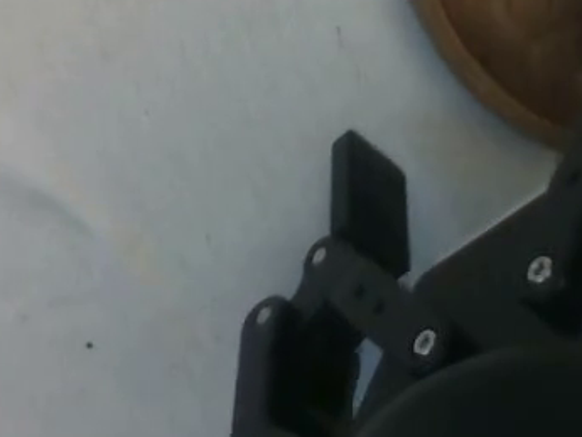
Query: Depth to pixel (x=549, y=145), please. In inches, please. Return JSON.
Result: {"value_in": 10.7}
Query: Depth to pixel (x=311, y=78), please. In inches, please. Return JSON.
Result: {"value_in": 11.0}
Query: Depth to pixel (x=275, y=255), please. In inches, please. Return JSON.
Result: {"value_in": 12.1}
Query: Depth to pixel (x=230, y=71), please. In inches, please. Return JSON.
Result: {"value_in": 11.2}
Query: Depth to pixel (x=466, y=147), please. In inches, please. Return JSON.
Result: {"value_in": 11.0}
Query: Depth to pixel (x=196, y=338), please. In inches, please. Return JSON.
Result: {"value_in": 12.8}
